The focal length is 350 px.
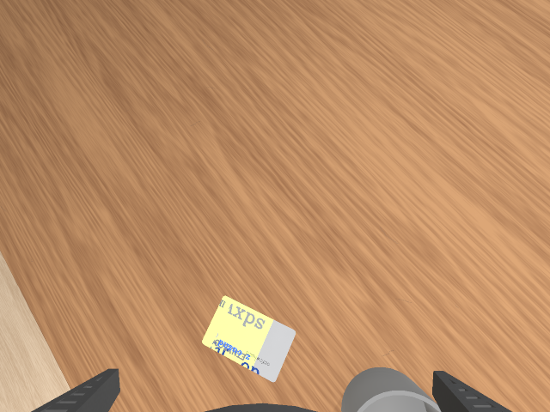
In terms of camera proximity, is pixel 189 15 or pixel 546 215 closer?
pixel 546 215

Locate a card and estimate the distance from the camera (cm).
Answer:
(249,338), 35.8 cm

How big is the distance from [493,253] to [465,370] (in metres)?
0.116

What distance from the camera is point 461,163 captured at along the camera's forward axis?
14.73 inches

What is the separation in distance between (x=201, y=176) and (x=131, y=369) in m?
0.223

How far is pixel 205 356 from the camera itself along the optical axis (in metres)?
0.360

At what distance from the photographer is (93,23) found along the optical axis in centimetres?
50.3

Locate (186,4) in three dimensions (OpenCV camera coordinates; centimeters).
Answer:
(-12.5, -28.3, 48.8)

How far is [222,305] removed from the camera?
0.370m

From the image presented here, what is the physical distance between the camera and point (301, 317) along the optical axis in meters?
0.357

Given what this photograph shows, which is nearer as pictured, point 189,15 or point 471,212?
point 471,212

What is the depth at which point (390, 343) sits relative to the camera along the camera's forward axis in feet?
1.110

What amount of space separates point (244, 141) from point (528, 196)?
0.311 m

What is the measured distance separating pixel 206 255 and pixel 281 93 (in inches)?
8.47

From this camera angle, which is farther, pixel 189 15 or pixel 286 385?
pixel 189 15

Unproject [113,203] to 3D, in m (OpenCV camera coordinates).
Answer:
(-0.197, -0.003, 0.422)

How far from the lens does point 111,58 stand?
0.481m

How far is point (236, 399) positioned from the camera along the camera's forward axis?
0.345 meters
